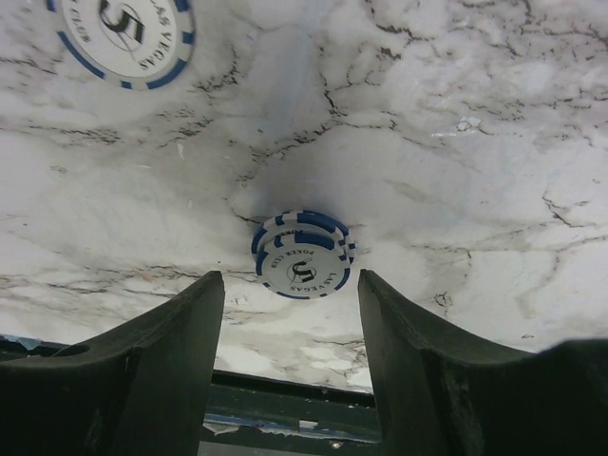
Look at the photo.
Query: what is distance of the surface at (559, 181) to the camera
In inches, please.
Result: 5.6 inches
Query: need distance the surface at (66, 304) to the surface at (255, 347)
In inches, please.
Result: 4.4 inches
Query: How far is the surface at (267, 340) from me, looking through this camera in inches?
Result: 9.1 inches
